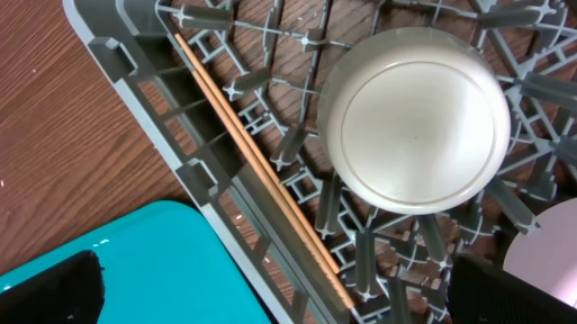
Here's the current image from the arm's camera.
(1) Where would you grab the white shallow dish at (574, 259), its left or right side, to pull it out toward the nearest side edge of the image?
Solution: right
(2) Once the photo is flipped left to right, which side of the frame holds the white bowl at (414, 117), right or left?
Solution: left
(3) If the white bowl at (414, 117) were slid straight up to the top edge of the photo, would it still be in the right half?
Solution: yes
